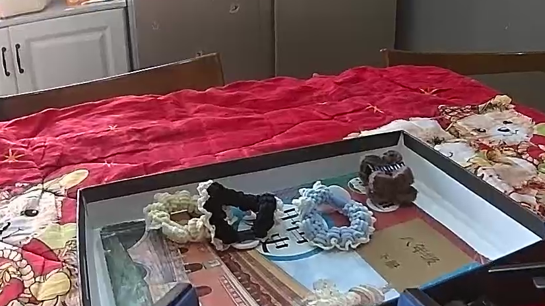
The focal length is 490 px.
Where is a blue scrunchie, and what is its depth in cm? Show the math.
Pixel: (328, 237)
Endpoints: (300, 194), (361, 243)
Size in pixels = √((361 − 300)² + (243 − 194)²) = 78 px
True size ≈ 6.1 cm
Distance from the camera = focal length × true size ÷ size in pixels = 490 × 6.1 ÷ 78 = 38.3 cm
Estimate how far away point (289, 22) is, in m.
1.55
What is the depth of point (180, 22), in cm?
142.4
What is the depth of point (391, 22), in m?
1.68
